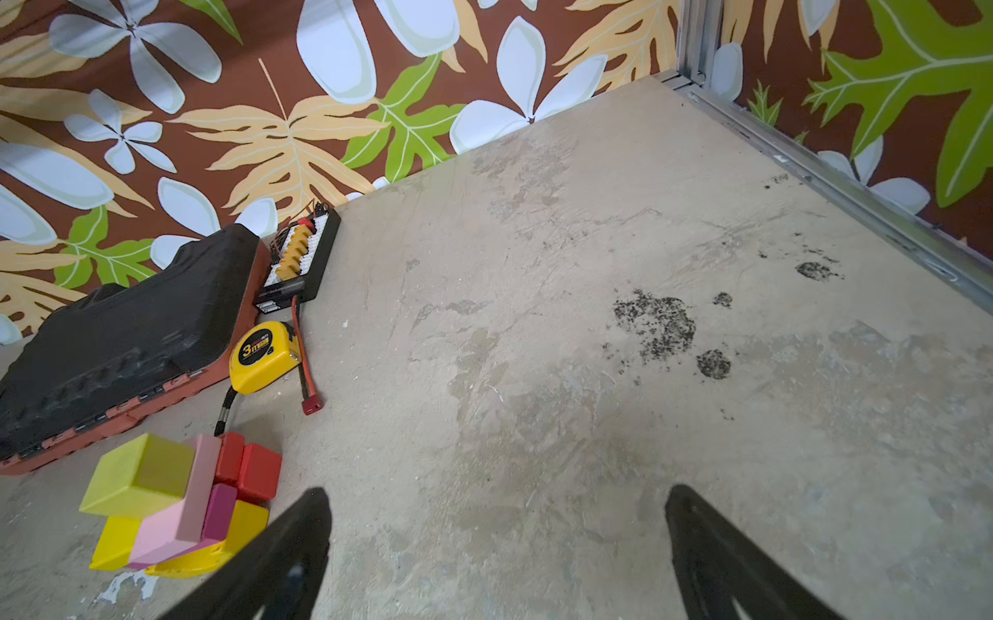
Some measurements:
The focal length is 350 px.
(1) Which border of the image, left or right, is farther from the black tool case at pixel column 129, row 339?
Solution: right
(2) If this photo were rotated 180 degrees, which side would the pink block at pixel column 170, row 530 be on, right or left?
Solution: right
(3) Which way should the camera pan to bring the pink block at pixel column 170, row 530 to the middle of the frame: left or right?
Solution: left
(4) If this photo were mirrored horizontally, on which side of the yellow cube at pixel column 139, row 479 would the gripper appear, right or left?
Solution: left
